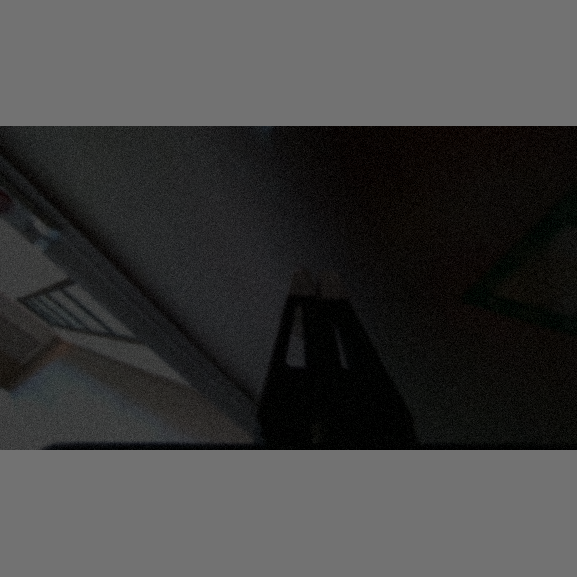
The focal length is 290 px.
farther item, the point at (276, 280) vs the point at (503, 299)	point at (276, 280)
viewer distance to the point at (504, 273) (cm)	25.3
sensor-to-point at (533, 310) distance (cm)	26.3
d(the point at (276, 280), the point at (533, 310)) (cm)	27.7
